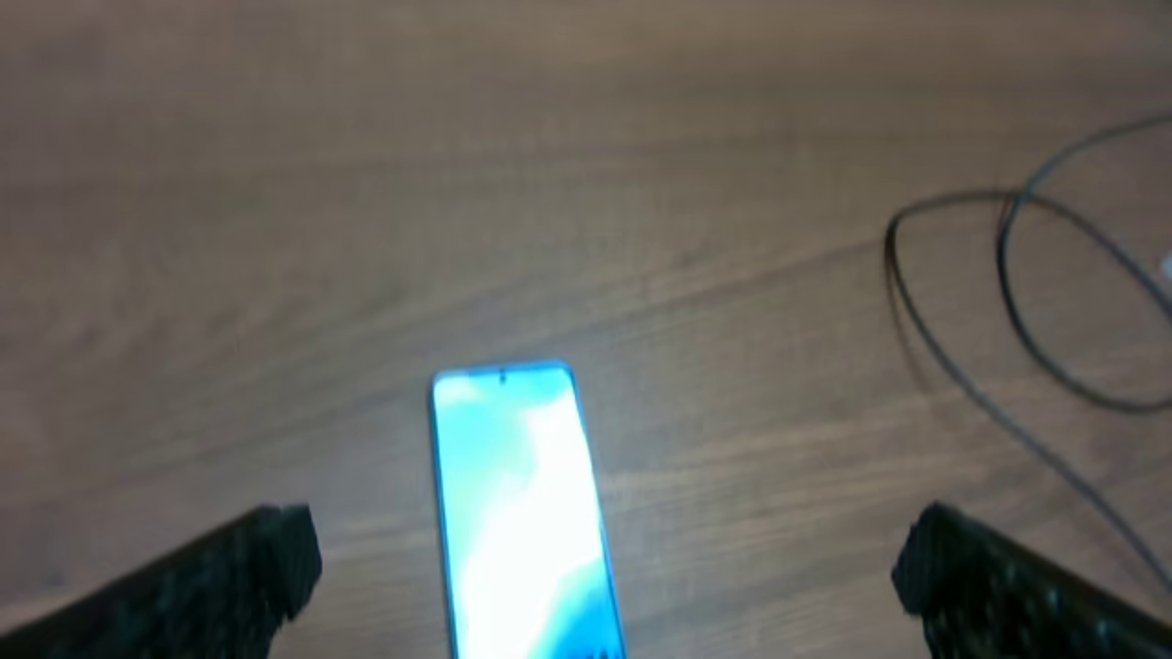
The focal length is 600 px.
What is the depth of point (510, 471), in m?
0.288
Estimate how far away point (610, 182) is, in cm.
39.1
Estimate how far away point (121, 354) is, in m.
0.281
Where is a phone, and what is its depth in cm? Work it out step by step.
Pixel: (526, 555)
Edge pixels: (441, 524), (600, 508)
Span in the image = sqrt((600 - 441)**2 + (524 - 508)**2) = 160 px
Actual span ~ 7.5 cm
Distance from the camera = focal length * actual span / span in the image = 600 * 7.5 / 160 = 28.1 cm
